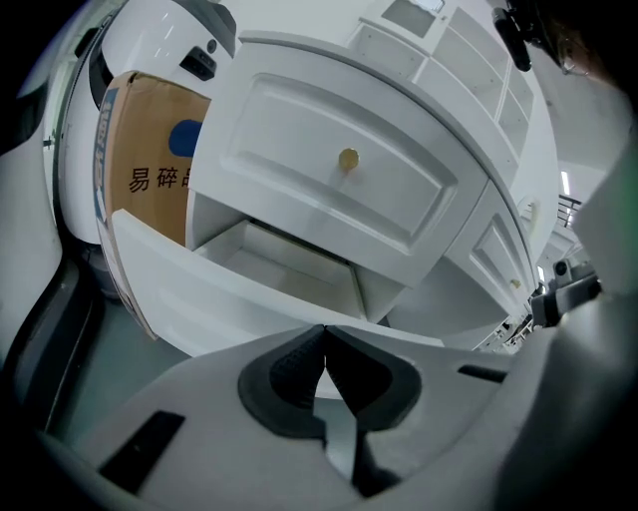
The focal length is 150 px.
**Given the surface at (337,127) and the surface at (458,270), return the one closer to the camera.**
surface at (337,127)

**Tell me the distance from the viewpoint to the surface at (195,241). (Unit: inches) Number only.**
8.8

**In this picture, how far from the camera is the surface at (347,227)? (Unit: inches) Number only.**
7.2

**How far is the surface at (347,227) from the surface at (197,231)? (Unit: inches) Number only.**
9.9

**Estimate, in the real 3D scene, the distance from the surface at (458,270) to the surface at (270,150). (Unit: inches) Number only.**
13.3

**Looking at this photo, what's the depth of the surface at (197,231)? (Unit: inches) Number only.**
8.7

